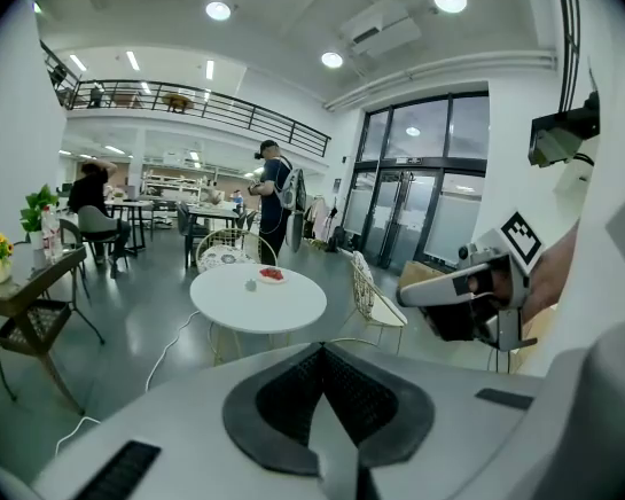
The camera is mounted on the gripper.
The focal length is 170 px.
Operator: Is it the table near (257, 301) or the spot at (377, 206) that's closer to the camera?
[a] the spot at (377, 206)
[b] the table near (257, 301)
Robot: [b] the table near (257, 301)
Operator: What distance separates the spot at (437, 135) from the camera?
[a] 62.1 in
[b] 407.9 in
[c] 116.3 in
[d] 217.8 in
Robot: [c] 116.3 in
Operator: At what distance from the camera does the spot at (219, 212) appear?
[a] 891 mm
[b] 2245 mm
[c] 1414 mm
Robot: [b] 2245 mm
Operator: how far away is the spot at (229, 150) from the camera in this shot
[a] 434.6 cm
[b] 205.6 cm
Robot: [a] 434.6 cm
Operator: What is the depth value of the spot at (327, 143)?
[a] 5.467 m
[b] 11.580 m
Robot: [a] 5.467 m
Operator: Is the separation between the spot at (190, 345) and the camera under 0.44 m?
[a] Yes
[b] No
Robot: [b] No
